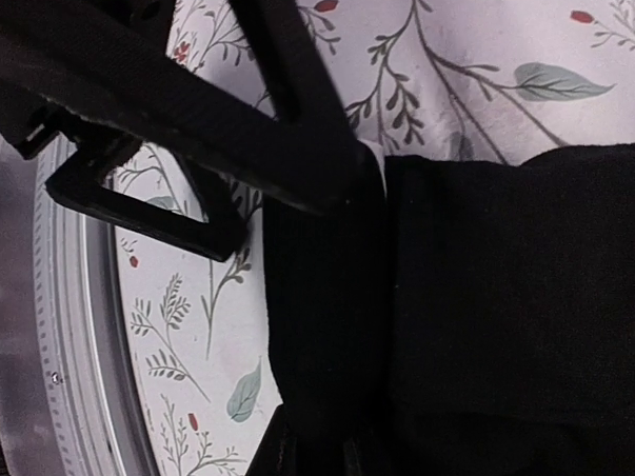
1. Say the depth of the spot at (41, 173).
28.0 centimeters
2. Say the depth of the spot at (556, 371).
7.0 centimeters
3. Say the depth of the spot at (550, 469).
6.7 centimeters
4. Say the depth of the spot at (303, 97).
6.0 centimeters
5. Say the depth of the spot at (104, 365).
19.0 centimeters
6. Say the depth of the spot at (260, 144).
5.5 centimeters
7. In this photo, does the spot at (116, 206) lie less than 22 centimeters from the point the shot was taken from?
yes
